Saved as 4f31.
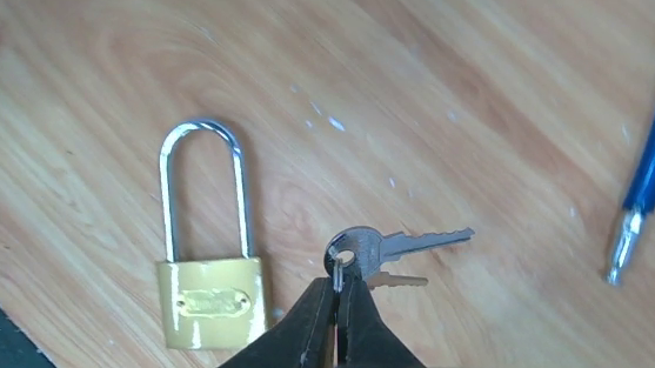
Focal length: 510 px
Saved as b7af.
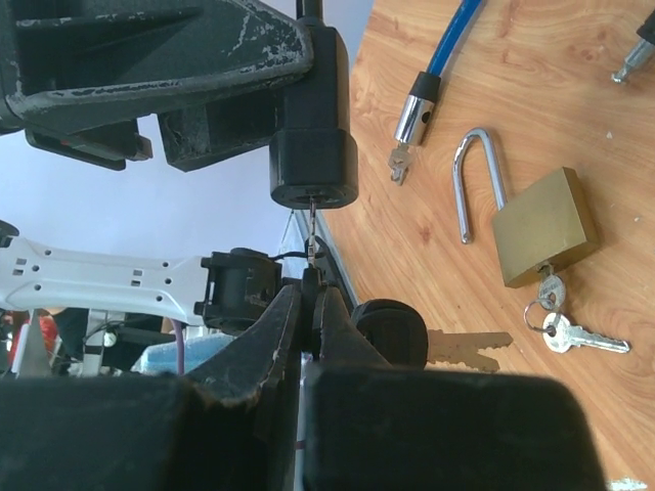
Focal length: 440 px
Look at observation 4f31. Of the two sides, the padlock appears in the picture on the left.
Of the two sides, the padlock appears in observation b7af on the right.
